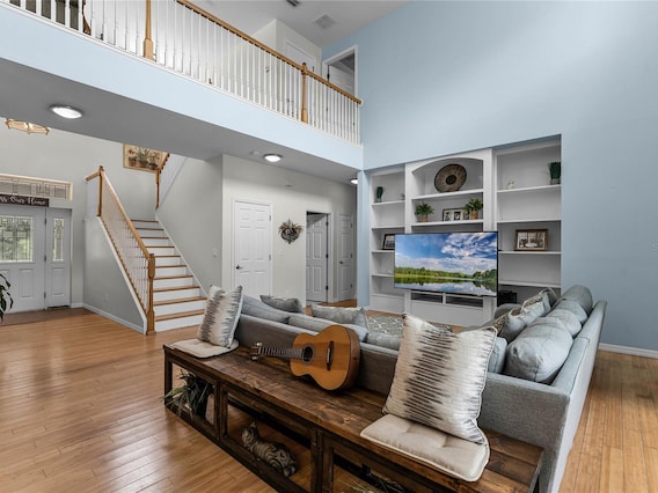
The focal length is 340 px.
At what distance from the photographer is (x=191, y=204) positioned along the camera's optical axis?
643cm

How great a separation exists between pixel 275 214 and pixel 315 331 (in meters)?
4.54

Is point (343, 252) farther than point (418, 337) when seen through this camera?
Yes

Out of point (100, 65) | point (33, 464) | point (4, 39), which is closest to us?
point (33, 464)

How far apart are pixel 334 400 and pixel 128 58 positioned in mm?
3814

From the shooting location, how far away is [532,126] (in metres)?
4.67

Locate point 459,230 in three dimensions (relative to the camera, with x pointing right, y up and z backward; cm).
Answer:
(214, 26, -558)

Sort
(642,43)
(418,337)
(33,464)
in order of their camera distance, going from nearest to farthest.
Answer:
(418,337)
(33,464)
(642,43)

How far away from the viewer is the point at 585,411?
8.78 ft

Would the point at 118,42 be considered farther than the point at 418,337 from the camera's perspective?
Yes

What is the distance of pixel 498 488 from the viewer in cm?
110

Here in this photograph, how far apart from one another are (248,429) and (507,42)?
5815 millimetres

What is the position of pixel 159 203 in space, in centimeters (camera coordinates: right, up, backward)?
(-375, 96, -736)

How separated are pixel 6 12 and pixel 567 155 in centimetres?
602

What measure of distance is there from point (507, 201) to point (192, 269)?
18.1ft

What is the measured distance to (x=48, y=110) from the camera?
3.71 m

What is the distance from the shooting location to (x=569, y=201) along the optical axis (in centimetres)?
440

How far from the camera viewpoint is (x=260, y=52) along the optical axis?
4.97 m

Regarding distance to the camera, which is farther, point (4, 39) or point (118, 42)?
point (118, 42)

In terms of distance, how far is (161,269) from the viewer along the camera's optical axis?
242 inches

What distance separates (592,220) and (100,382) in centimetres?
576

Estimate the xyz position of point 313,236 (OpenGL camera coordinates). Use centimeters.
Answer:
(-37, 23, -775)

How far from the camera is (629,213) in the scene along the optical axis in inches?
159
